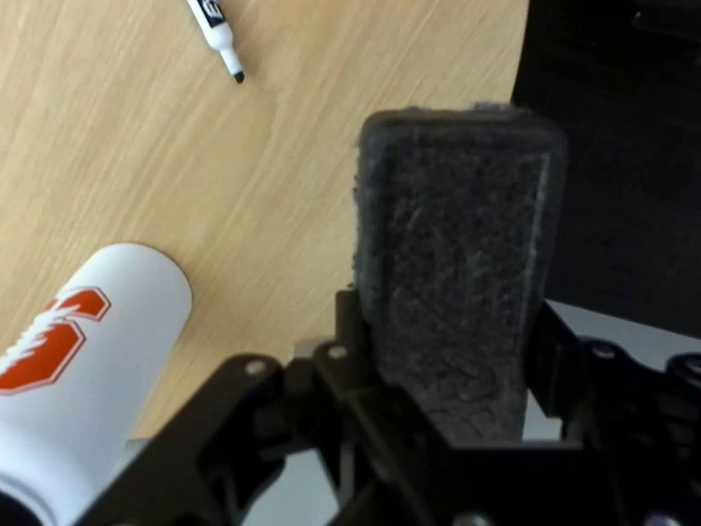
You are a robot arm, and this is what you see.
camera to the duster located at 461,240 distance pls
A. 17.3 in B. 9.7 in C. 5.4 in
C. 5.4 in

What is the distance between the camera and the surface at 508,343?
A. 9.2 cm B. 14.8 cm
B. 14.8 cm

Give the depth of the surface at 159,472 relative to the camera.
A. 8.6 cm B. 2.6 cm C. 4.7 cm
A. 8.6 cm

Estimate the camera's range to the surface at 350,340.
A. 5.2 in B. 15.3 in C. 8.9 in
A. 5.2 in

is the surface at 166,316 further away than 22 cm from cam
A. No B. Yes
B. Yes

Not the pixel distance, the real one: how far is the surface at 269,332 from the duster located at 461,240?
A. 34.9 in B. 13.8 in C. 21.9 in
B. 13.8 in

